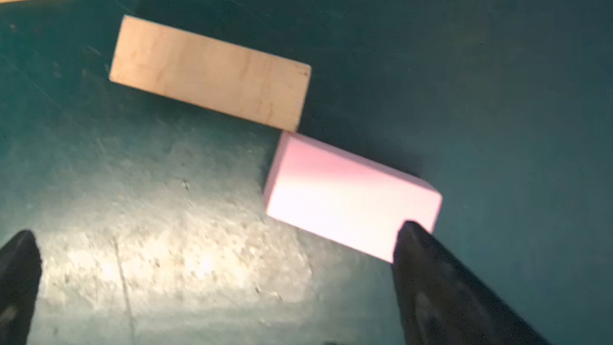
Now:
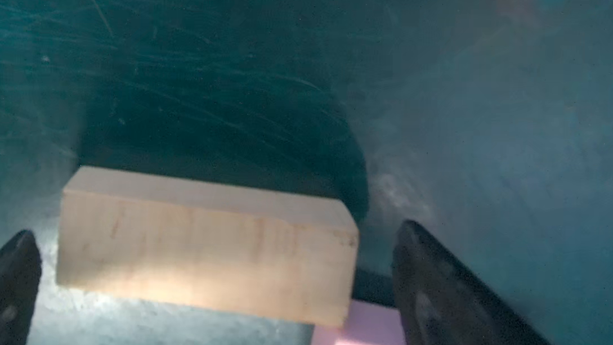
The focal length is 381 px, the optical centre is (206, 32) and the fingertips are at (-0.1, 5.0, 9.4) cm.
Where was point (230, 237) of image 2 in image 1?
[228, 60]
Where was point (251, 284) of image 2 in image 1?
[237, 94]
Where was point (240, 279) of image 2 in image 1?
[230, 90]
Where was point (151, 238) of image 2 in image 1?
[176, 54]
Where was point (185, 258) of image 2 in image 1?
[197, 70]
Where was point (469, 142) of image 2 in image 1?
[392, 32]
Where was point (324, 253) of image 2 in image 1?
[287, 78]
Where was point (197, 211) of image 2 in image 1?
[209, 40]
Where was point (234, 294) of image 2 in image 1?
[225, 99]
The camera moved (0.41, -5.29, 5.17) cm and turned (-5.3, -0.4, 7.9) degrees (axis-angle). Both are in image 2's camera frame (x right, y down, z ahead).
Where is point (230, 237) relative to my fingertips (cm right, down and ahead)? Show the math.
Same point in image 1: (228, 60)
Lens distortion: small
With the camera's turn undone = (228, 60) rotated by (5.3, 0.4, -7.9) degrees = (232, 21)
Shift in y = 21 − 237 = -216 px
Pixels from centre = 21 − 32 = -11 px
Depth = (focal length × move down − pixels from centre × move ahead) / shift = (381 × (-5.29) − (-11) × 5.17) / (-216) = (-2015.49 − (-56.87)) / (-216) = -1958.62 / (-216) = 9.1 cm
Right of the camera ≈ 0.6 cm
Down from the camera ≈ 4.6 cm
From the fingertips = (right, down, depth) − fingertips = (0.6, 4.6, 9.1) − (-0.1, 5.0, 9.4) = (0.7, -0.4, -0.3) cm
Between the fingers? yes
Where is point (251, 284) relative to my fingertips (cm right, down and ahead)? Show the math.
Same point in image 1: (237, 94)
Lens distortion: small
With the camera's turn undone = (237, 94) rotated by (5.3, 0.4, -7.9) degrees = (245, 53)
Shift in y = 53 − 284 = -231 px
Pixels from centre = 53 − 32 = 21 px
Depth = (focal length × move down − pixels from centre × move ahead) / shift = (381 × (-5.29) − 21 × 5.17) / (-231) = (-2015.49 − 108.57) / (-231) = -2124.06 / (-231) = 9.2 cm
Right of the camera ≈ 1.1 cm
Down from the camera ≈ 5.7 cm
From the fingertips = (right, down, depth) − fingertips = (1.1, 5.7, 9.2) − (-0.1, 5.0, 9.4) = (1.2, 0.7, -0.2) cm
Between the fingers? yes
